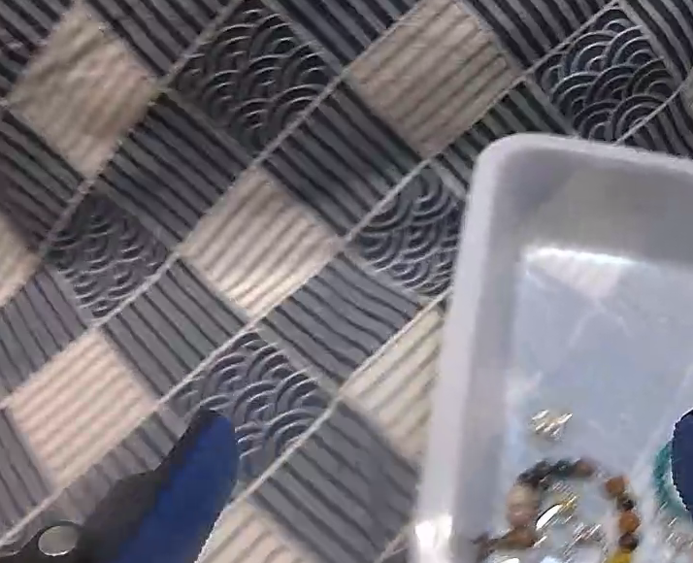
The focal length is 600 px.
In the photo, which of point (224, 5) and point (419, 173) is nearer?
point (224, 5)

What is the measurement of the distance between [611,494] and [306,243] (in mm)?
228

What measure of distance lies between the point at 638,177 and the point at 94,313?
348 mm

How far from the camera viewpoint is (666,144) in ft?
1.10

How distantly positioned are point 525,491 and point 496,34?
242 millimetres

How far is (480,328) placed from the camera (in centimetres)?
25.9

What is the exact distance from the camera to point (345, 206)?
0.36 meters

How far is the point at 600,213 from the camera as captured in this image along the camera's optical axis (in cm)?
34.9

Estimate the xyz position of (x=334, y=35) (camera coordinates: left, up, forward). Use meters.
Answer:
(0.010, 0.131, 0.302)

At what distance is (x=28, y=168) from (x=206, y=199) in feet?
0.39

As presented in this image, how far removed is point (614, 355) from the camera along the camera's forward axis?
0.32m

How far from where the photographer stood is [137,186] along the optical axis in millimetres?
348

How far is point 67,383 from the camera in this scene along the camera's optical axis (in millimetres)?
323

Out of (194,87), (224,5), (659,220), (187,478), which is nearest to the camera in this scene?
(187,478)

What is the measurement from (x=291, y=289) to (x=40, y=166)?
0.584ft

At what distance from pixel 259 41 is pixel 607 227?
239 mm

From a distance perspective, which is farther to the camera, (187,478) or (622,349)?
(622,349)

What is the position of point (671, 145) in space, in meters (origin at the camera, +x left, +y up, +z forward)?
(-0.206, 0.088, 0.336)

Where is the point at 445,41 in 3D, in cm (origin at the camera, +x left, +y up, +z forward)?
(-5.1, 13.1, 30.4)

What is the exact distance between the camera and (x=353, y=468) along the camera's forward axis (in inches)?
11.19

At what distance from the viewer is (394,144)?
341 millimetres

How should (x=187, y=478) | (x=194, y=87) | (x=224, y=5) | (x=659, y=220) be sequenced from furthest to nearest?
(x=659, y=220) > (x=194, y=87) > (x=224, y=5) > (x=187, y=478)
